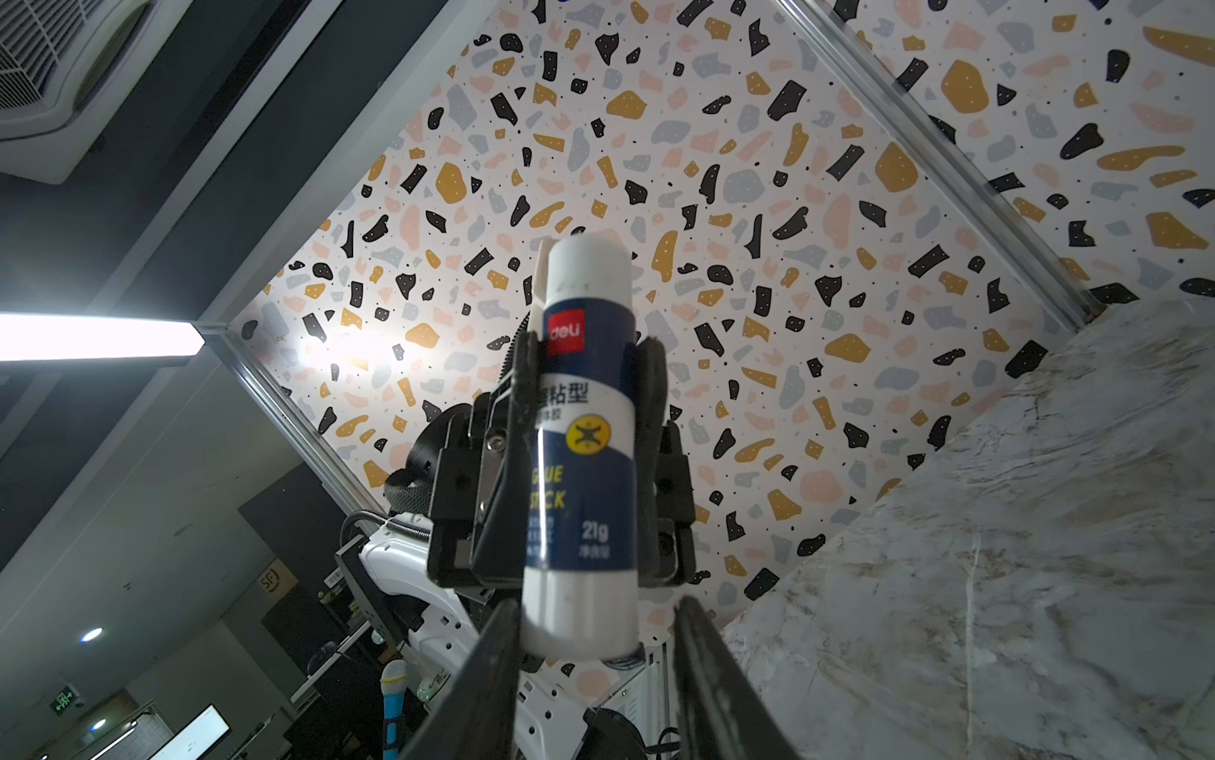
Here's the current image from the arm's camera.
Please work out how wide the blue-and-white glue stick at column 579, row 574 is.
about 2.2 cm

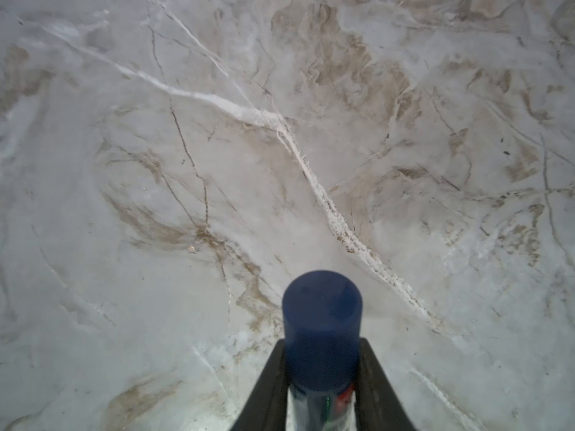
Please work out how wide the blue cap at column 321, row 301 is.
about 2.2 cm

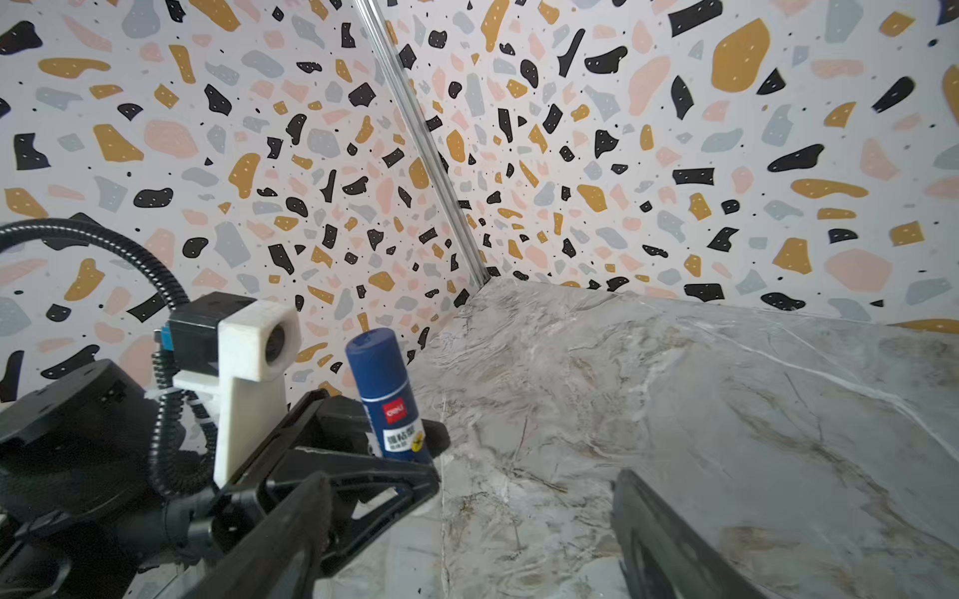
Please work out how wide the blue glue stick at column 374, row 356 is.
about 2.3 cm

